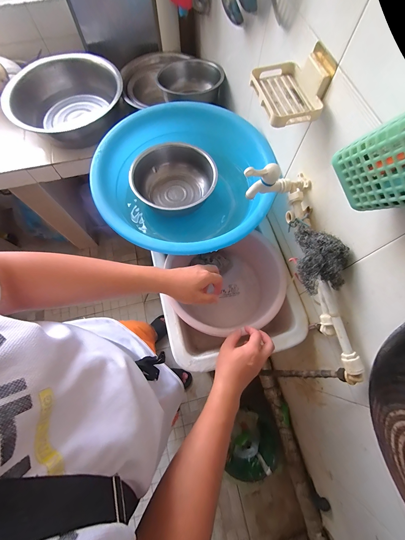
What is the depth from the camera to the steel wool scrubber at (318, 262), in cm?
38.7
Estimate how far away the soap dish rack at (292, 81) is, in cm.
35.8
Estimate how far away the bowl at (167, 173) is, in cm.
59.6
